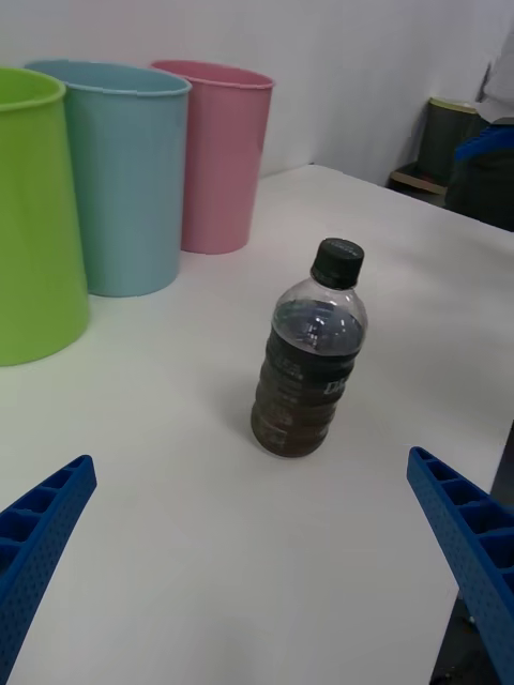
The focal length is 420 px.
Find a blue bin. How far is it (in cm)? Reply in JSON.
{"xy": [127, 143], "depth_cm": 39.9}
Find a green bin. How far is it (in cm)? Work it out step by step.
Pixel: (43, 293)
Opposite edges: (44, 75), (44, 355)
Span in pixels = 355 - 75 = 280 px
Actual span: about 24.9 cm
Depth = focal length * actual span / span in pixels = 420 * 24.9 / 280 = 37.4 cm
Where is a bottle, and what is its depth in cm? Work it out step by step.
Pixel: (313, 344)
Opposite edges: (271, 334), (353, 361)
Span in pixels = sqrt((353 - 271)^2 + (361 - 334)^2) = 86 px
Actual span: about 6.1 cm
Depth = focal length * actual span / span in pixels = 420 * 6.1 / 86 = 29.8 cm
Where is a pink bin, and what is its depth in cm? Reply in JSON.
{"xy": [227, 120], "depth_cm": 50.6}
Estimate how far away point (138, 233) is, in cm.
46.3
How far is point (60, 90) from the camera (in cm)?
32.7
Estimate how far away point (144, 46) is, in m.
0.566
